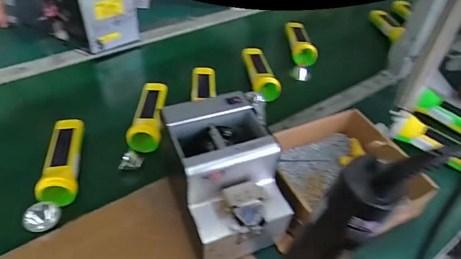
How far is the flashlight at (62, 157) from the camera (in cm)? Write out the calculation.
Edges: (75, 118), (54, 203)
Actual size ≈ 14.1 cm
Size in pixels = √((75 − 54)² + (203 − 118)²) = 88 px
Focal length ≈ 350 px
Distance = focal length × actual size / size in pixels = 350 × 14.1 / 88 = 56.1 cm
